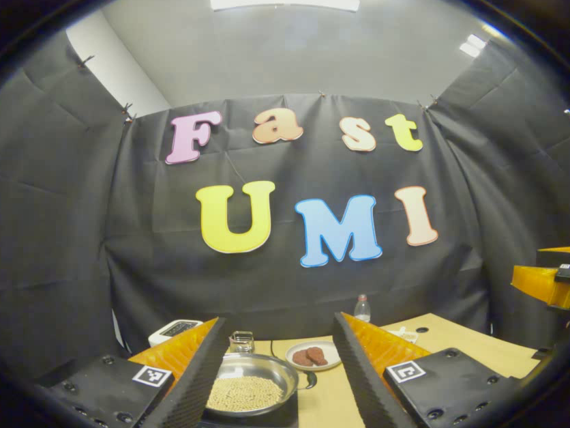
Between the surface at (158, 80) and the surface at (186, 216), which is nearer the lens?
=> The surface at (186, 216) is closer.
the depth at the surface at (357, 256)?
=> Somewhere near 0.91 m.
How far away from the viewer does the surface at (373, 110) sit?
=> 1.12 m from the camera.
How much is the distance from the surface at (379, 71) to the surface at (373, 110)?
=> Looks like 1.59 m.
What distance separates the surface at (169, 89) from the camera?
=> That's 2.13 m.
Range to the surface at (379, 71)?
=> The depth is 1.90 m.
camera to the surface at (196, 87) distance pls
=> 2.19 m, roughly.
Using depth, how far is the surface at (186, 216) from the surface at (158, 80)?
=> Around 2.53 m, point to point.
